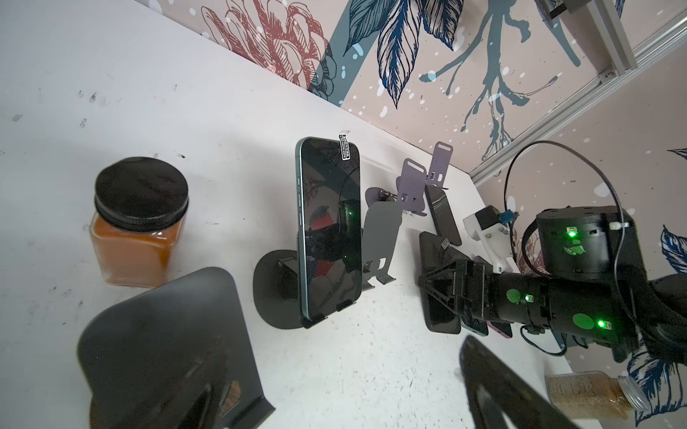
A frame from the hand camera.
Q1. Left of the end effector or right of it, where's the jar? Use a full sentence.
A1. Compared with the jaws, the jar is off to the left.

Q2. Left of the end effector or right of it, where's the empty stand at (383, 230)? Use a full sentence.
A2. Compared with the jaws, the empty stand at (383, 230) is off to the right.

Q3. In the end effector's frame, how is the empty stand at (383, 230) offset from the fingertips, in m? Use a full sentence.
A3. The TCP reaches the empty stand at (383, 230) after a tool-frame translation of 0.053 m to the right, 0.066 m down and 0.191 m forward.

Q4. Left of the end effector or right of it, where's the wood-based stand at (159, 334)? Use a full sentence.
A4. Compared with the jaws, the wood-based stand at (159, 334) is off to the left.

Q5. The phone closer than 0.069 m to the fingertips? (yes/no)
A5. No.

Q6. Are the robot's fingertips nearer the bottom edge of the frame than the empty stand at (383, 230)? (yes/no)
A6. Yes.

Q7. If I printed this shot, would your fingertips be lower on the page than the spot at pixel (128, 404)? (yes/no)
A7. No.

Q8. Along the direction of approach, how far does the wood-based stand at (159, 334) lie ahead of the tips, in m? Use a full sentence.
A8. The forward offset of the wood-based stand at (159, 334) from the gripper's fingertips along the gripper's pointing direction is 0.021 m.

